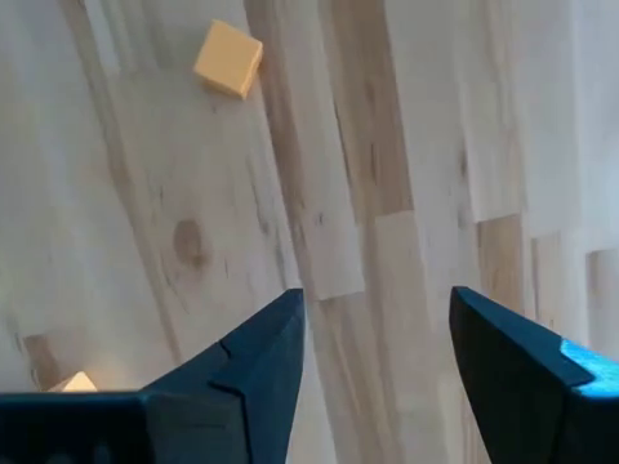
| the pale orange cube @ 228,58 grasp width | 3.0 centimetres. |
